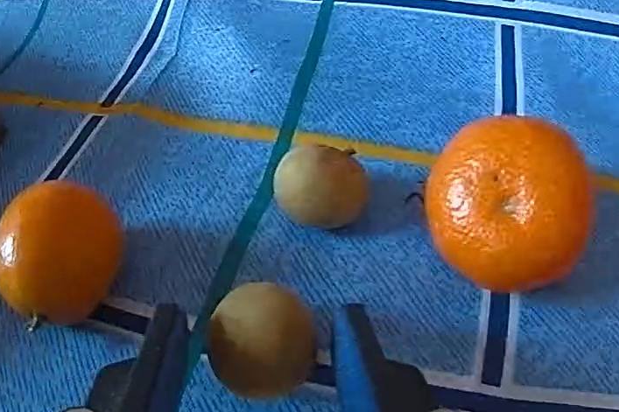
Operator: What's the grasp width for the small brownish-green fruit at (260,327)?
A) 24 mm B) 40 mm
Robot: A
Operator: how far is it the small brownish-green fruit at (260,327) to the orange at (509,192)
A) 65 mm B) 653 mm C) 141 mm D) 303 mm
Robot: A
